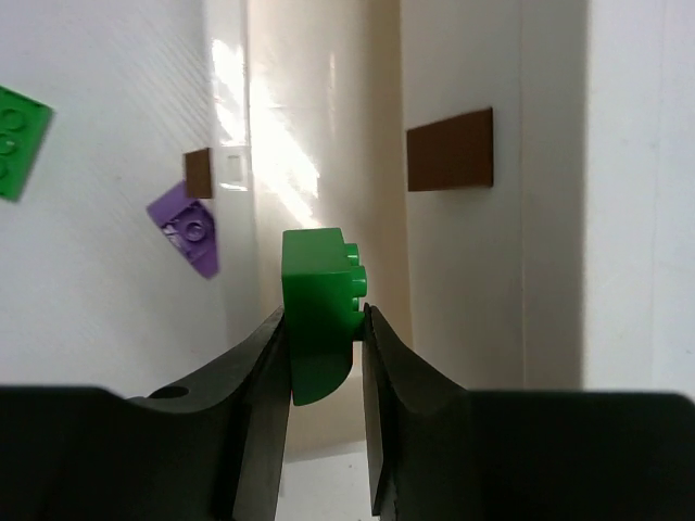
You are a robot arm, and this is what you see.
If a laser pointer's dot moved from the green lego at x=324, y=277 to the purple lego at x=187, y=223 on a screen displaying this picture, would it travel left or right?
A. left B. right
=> A. left
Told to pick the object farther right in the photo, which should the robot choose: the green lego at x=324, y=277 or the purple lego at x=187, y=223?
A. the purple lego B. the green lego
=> B. the green lego
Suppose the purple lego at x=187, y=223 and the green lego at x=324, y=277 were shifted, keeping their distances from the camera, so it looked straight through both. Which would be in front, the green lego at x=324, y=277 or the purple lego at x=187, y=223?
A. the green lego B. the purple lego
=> A. the green lego
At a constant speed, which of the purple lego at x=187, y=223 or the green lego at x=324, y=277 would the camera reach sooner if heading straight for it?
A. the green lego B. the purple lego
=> A. the green lego
